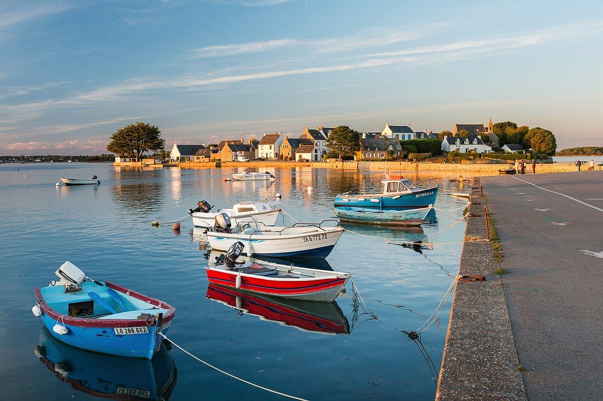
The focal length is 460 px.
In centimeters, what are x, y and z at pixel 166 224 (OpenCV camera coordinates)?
(-1026, 181, 3472)

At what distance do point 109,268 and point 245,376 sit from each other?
13.2 m

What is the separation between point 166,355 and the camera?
1127 centimetres

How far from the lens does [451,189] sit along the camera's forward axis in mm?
60094

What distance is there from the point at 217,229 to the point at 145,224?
43.2 feet

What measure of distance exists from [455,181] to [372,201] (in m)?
43.4

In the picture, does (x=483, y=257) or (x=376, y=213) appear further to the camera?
(x=376, y=213)

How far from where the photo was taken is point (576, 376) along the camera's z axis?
21.6 feet

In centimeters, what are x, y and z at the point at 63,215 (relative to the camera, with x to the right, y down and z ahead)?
(-2197, 134, 4219)

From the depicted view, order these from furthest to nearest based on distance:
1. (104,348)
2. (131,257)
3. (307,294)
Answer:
1. (131,257)
2. (307,294)
3. (104,348)

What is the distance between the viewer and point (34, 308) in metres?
12.7

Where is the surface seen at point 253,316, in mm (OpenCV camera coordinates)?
(-1485, 3607, 14164)

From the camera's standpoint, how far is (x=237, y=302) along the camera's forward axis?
15.6 meters

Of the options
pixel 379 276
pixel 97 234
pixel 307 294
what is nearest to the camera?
pixel 307 294

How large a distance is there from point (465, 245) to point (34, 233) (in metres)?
28.5

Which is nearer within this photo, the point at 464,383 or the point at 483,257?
the point at 464,383

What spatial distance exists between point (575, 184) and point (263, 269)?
37.3 meters

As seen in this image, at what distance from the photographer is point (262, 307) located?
14.9m

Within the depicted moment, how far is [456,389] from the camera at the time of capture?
21.4 ft

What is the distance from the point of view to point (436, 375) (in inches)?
380

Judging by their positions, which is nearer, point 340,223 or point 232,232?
point 232,232

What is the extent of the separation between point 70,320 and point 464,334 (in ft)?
30.1

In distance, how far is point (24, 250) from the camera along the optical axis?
1009 inches
